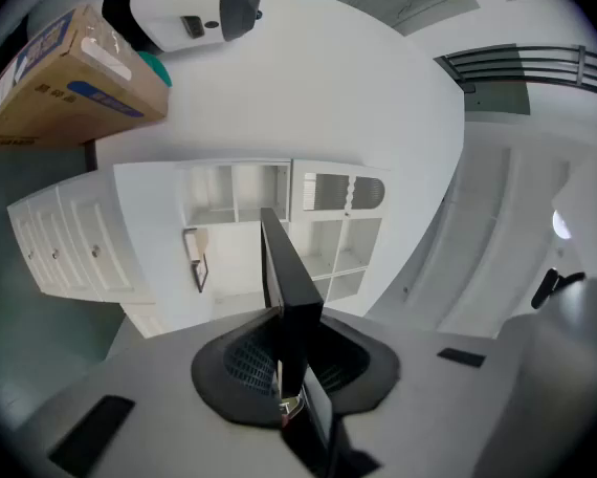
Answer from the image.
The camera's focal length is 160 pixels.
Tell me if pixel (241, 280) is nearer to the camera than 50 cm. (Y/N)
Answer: N
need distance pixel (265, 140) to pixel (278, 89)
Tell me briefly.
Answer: Somewhere around 32.1 cm.
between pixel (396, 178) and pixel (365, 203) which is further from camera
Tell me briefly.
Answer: Pixel (396, 178), it's more distant.
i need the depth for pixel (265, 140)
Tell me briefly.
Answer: Pixel (265, 140) sits about 78.5 cm away.
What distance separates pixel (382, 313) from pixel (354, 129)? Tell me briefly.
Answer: Close to 292.8 cm.
